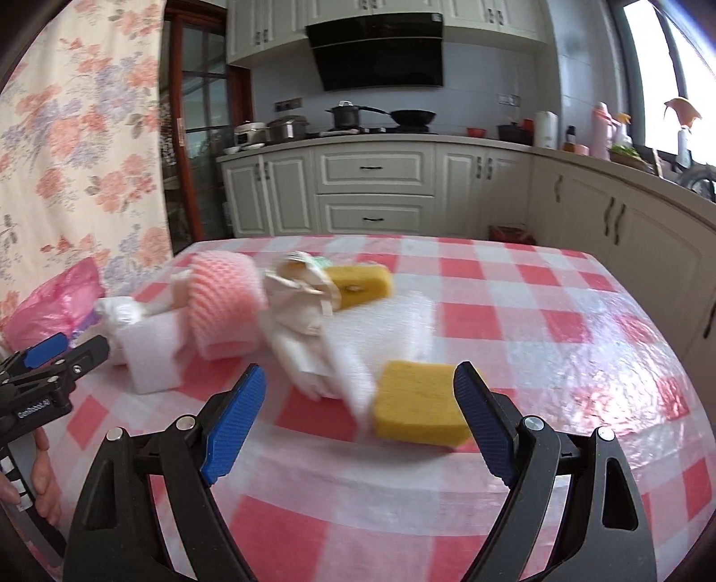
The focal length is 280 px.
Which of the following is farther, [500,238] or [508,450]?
[500,238]

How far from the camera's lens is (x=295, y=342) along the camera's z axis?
0.601ft

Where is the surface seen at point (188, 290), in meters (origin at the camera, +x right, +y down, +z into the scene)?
(-0.196, -0.007, 0.273)

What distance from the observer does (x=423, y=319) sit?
0.183 m

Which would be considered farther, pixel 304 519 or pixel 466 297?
pixel 466 297

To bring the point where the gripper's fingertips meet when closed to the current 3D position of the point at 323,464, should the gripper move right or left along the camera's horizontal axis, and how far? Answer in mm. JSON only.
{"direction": "left", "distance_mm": 24}

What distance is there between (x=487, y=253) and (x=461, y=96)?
6.089ft

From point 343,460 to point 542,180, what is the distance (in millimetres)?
1524

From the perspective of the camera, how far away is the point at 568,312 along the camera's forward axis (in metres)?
0.250

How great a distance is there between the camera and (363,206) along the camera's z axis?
1649 millimetres

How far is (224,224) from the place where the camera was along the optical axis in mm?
2123

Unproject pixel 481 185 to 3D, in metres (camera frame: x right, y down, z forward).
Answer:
(0.696, -0.632, 1.384)

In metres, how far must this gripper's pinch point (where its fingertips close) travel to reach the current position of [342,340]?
0.042

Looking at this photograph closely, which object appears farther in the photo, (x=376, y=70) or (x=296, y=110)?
(x=296, y=110)

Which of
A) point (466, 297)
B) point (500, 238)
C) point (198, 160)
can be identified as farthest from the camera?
point (198, 160)

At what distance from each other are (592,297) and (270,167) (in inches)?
73.07

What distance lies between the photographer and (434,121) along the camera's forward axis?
1.650m

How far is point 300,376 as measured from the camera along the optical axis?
0.548ft

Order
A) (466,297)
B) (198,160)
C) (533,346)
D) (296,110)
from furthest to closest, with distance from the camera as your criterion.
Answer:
(296,110)
(198,160)
(466,297)
(533,346)

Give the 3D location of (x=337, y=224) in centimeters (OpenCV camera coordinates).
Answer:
(-14.8, -46.3, 175.9)

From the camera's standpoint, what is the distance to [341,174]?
5.155 feet

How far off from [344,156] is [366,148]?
14.3cm

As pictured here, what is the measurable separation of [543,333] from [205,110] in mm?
2478

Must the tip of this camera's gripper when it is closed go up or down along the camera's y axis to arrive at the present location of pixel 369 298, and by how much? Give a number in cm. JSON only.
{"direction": "up", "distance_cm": 3.4}

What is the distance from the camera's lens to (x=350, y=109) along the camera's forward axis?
60.08 inches

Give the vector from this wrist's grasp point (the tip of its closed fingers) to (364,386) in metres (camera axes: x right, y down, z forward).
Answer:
(0.002, 0.017, 0.028)

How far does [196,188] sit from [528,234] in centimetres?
230.6
